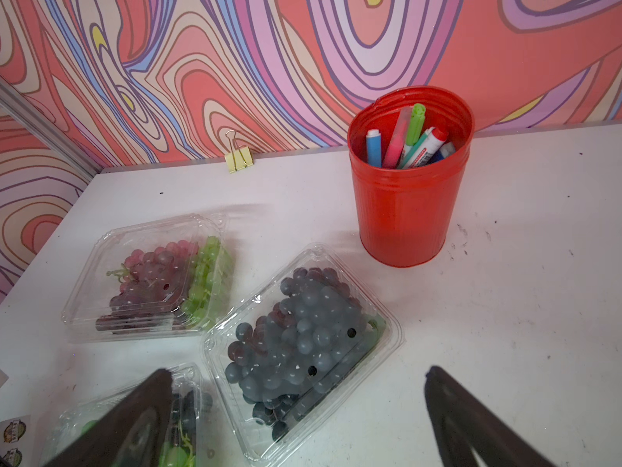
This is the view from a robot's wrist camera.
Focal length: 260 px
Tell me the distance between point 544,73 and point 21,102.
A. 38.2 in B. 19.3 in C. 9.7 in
A

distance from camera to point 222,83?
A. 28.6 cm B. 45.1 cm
B

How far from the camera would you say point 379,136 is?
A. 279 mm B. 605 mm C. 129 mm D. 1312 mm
A

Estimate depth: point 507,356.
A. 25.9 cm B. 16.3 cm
A

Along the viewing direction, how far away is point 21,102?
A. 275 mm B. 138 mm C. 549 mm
C

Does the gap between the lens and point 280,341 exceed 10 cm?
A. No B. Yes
B

